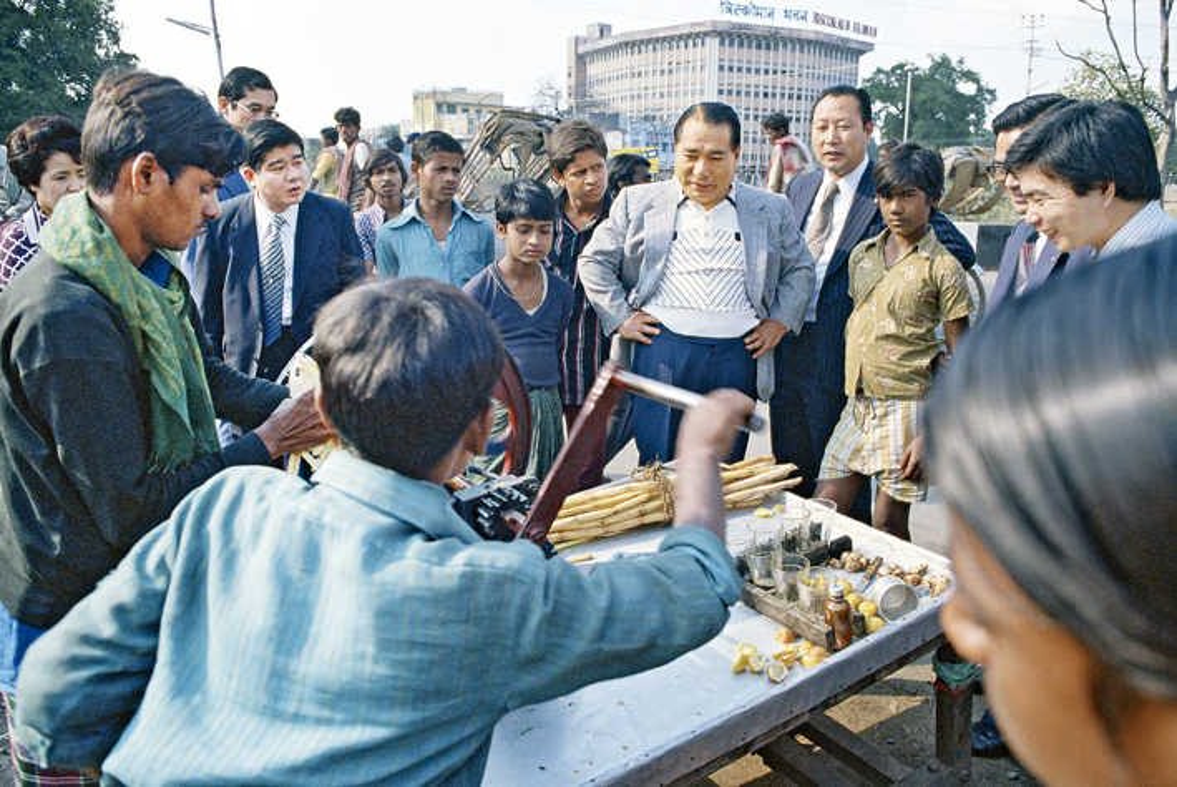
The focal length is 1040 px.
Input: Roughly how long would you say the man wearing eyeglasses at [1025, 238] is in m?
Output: 1.5
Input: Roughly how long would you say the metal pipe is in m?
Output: 0.2
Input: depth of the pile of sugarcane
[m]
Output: 2.2
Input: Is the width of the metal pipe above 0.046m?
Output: no
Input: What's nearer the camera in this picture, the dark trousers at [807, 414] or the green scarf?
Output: green scarf
